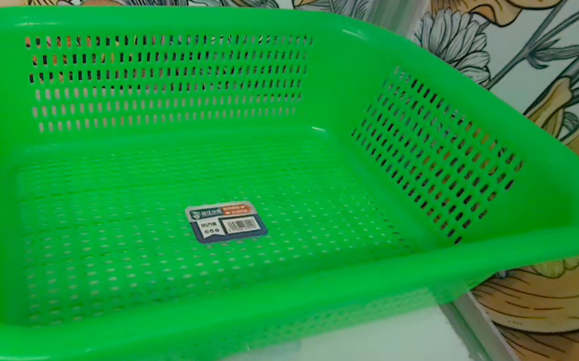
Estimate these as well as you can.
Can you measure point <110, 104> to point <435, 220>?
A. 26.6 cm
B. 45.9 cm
A
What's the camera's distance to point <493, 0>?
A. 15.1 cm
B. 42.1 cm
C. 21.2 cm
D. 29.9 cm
B
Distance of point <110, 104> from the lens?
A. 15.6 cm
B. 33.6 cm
B
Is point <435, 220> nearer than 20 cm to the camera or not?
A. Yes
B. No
B
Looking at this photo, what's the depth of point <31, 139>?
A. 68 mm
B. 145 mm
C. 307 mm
C
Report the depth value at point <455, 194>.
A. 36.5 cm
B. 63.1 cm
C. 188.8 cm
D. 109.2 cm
A
